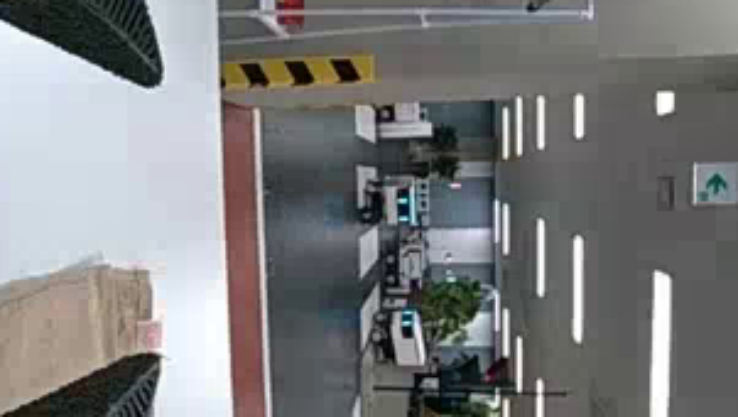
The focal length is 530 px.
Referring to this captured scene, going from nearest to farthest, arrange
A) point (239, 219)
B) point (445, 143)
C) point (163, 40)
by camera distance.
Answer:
1. point (163, 40)
2. point (239, 219)
3. point (445, 143)

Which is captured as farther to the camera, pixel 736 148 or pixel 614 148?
pixel 614 148

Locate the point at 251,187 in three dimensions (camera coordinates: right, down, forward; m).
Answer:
(-0.670, -0.118, 3.036)

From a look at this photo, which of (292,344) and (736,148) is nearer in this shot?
(736,148)

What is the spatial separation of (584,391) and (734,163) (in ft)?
13.371

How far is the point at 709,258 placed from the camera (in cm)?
323.8

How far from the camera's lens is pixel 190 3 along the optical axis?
0.545 metres

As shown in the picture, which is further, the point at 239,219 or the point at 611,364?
the point at 611,364

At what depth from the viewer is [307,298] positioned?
14.029ft

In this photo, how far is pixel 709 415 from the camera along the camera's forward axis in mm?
3239

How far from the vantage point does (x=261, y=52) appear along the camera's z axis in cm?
215.3

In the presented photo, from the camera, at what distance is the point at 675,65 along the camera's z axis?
6.784ft

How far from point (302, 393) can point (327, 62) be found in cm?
278.1

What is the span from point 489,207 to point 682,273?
5886 mm

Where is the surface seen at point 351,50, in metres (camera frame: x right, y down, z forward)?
(-0.068, -0.625, 2.113)

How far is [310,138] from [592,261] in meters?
3.427

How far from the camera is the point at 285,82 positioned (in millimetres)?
2203

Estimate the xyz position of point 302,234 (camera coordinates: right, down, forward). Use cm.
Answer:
(-51.6, 20.2, 415.8)

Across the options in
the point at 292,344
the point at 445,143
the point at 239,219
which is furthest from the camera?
the point at 445,143

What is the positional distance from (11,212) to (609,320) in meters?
5.669

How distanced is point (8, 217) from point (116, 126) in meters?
0.129

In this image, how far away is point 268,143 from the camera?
133.66 inches

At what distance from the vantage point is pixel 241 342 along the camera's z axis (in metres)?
2.839
